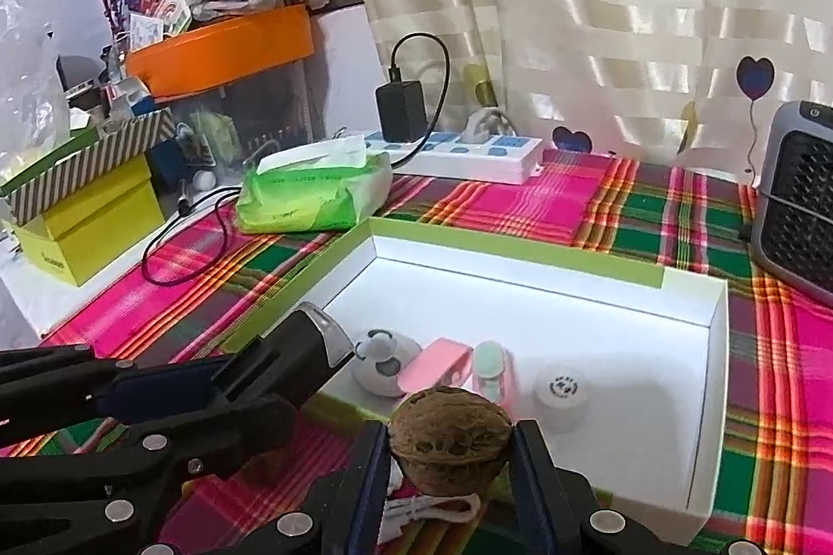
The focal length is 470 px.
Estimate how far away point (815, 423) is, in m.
0.19
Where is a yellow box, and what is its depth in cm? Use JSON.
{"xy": [108, 214], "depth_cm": 41.7}
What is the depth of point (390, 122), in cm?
48.4
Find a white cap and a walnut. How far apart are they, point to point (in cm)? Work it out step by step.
White cap: pixel (562, 392), depth ≈ 20.7 cm
Walnut: pixel (449, 439), depth ≈ 11.0 cm
Gap across the image ≈ 5.3 cm
Depth gap = 20.7 − 11.0 = 9.7 cm
Distance = √(gap across the image² + depth gap²) = √(5.3² + 9.7²) = 11.1 cm
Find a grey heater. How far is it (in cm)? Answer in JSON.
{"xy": [823, 207], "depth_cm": 22.7}
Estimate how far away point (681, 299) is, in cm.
24.7
